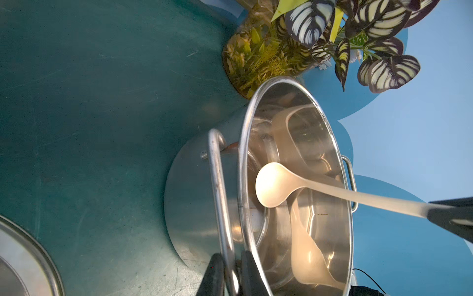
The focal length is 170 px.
1. how far ahead of the gripper tips is the potted plant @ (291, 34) along its axis
Looks like 18.9 cm.
2. If the jaws kept going straight ahead, would they pass within 2 cm of the pot @ (227, 224)? Write 1 for yes and 0 for no.
1
3. Which horizontal and vertical shift centers the end effector on the potted plant?
Approximately 7.3 cm to the right and 12.1 cm up.
4. how much further forward from fingertips to the pot @ (227, 224)
0.9 cm forward.
